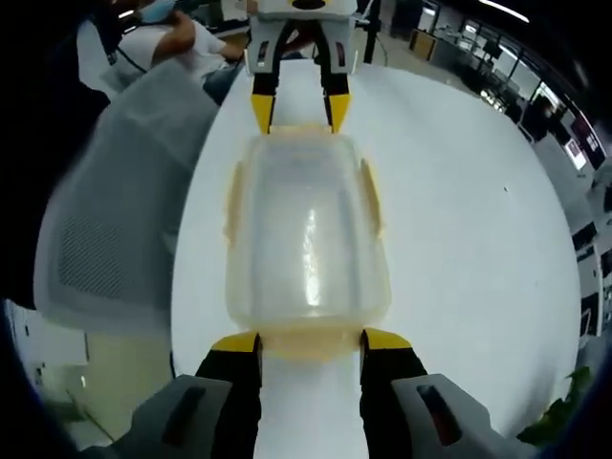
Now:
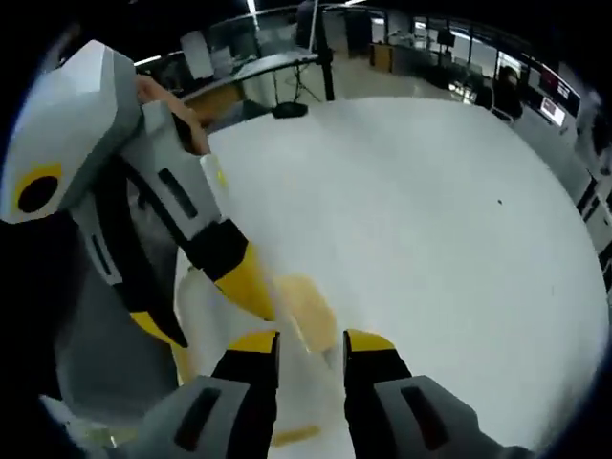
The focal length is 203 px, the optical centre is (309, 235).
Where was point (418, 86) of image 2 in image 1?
[450, 81]
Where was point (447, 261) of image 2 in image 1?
[455, 216]
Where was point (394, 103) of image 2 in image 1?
[428, 84]
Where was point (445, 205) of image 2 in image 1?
[459, 173]
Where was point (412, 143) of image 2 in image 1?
[439, 119]
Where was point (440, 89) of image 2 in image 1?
[472, 91]
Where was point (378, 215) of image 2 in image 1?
[403, 161]
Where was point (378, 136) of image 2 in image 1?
[410, 103]
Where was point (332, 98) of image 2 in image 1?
[369, 62]
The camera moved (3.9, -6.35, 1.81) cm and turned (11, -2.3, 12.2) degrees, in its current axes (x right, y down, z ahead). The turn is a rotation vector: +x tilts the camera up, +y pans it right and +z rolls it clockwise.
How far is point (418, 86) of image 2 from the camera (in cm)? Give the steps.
Same point in image 1: (450, 81)
Lens distortion: too large to triangulate
Estimated depth ≈ 275.2 cm
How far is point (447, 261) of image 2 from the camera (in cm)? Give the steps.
Same point in image 1: (455, 216)
Lens distortion: too large to triangulate
Estimated depth ≈ 22.4 cm
